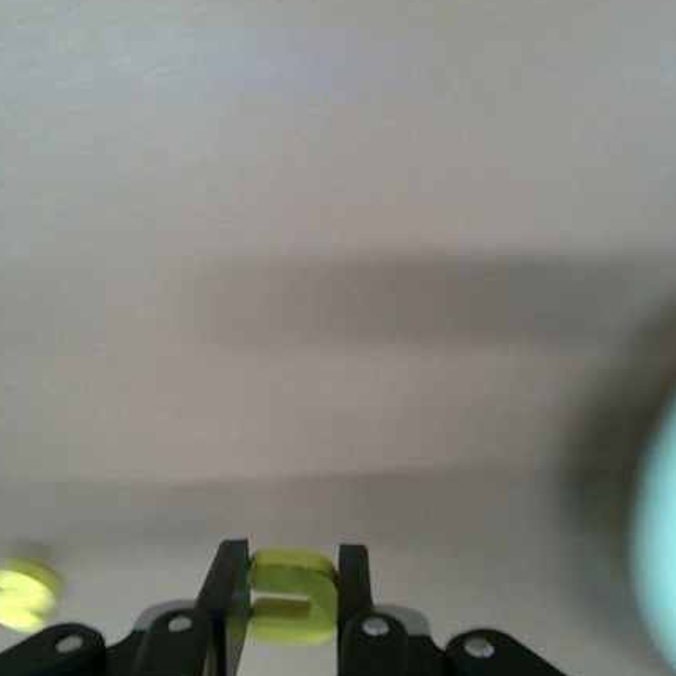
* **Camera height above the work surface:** 20 centimeters
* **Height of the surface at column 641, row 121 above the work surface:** 0 centimeters
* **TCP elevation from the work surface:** 6 centimeters
